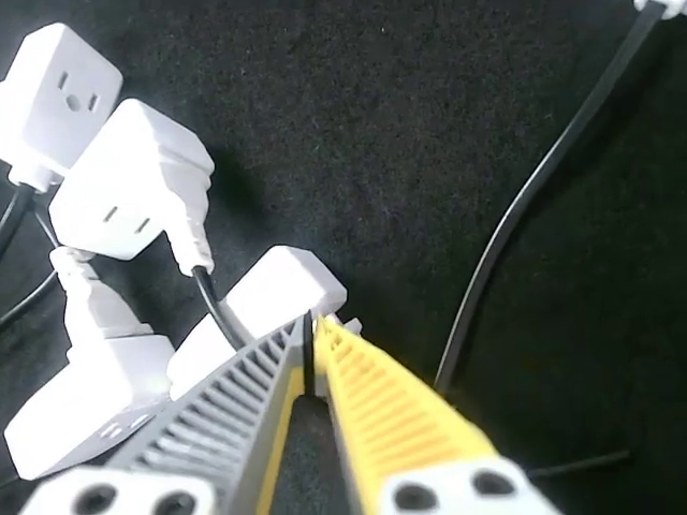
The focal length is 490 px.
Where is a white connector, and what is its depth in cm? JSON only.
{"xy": [136, 185], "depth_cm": 14.7}
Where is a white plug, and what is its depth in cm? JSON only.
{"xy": [60, 86], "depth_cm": 16.1}
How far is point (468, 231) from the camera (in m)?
0.144
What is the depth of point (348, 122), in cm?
16.0
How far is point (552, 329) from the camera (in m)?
0.134
